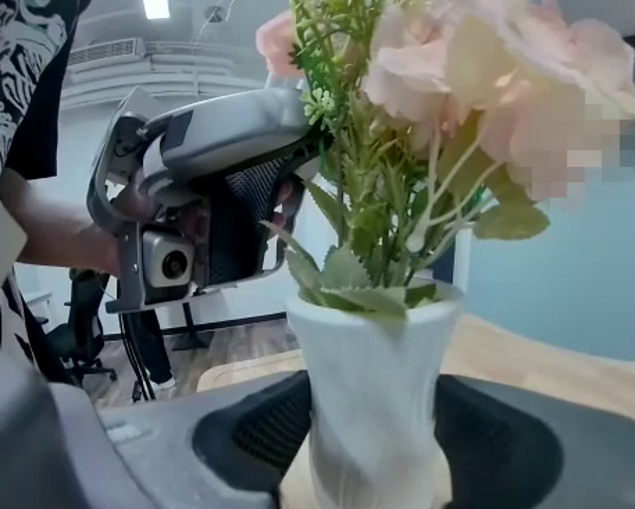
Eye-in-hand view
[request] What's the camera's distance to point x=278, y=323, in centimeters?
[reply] 275.1cm
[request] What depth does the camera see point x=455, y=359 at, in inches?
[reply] 15.0in
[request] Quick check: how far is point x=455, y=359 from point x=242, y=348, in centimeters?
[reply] 227.7cm
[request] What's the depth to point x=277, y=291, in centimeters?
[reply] 281.6cm
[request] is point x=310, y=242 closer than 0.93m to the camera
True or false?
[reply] False
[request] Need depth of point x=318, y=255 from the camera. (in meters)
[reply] 2.078m
